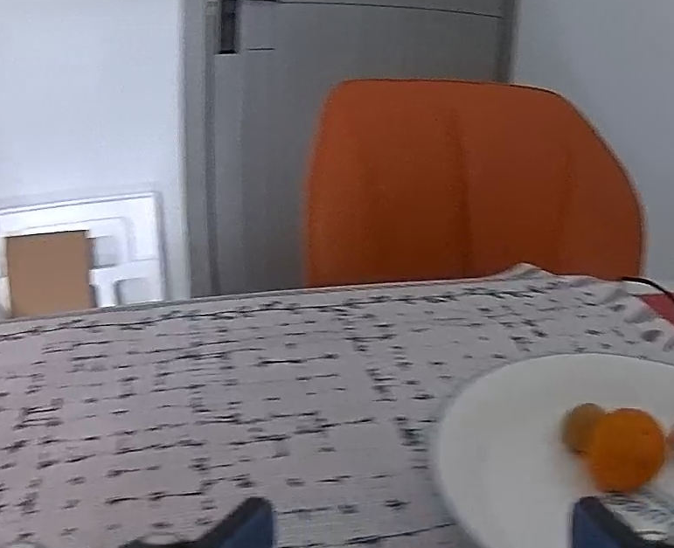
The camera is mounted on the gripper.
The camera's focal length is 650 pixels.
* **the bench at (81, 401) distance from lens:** 37 centimeters
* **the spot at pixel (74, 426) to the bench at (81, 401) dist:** 3 centimeters
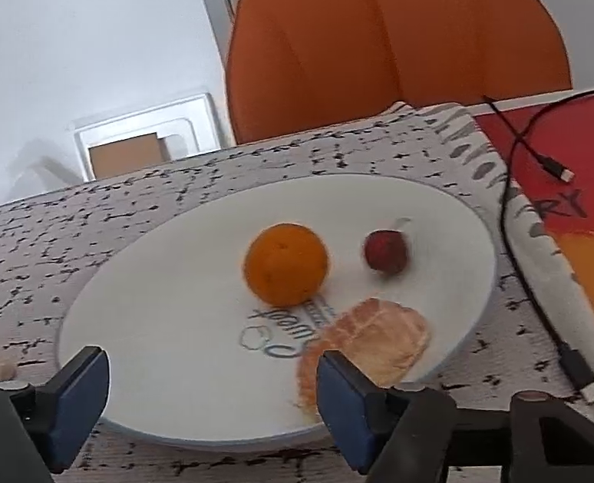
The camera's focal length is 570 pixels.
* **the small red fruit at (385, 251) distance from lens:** 28 centimeters
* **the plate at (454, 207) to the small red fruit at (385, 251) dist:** 4 centimeters
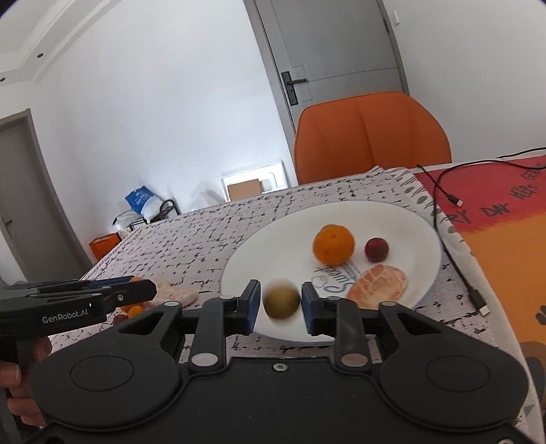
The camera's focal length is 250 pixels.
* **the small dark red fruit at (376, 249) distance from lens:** 24 centimeters
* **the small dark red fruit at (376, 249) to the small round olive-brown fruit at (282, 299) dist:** 15 centimeters
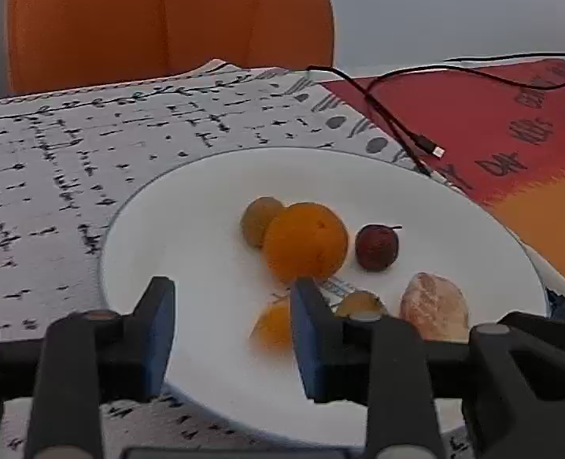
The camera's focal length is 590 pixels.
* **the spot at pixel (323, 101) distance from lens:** 48 centimeters
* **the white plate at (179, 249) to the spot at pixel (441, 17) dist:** 88 centimeters
